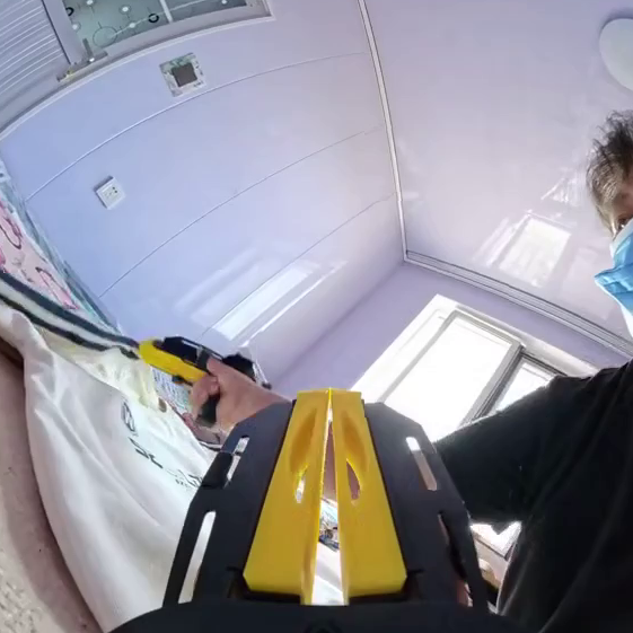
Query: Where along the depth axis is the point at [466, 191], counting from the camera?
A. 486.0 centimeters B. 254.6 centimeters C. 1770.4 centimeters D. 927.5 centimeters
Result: B. 254.6 centimeters
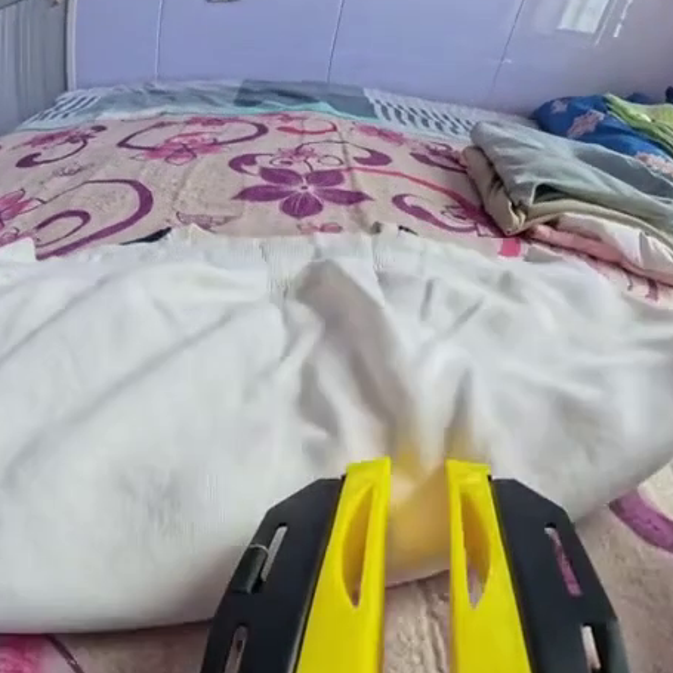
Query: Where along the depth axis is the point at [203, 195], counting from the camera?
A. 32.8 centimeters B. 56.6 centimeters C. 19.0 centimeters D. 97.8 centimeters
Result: B. 56.6 centimeters
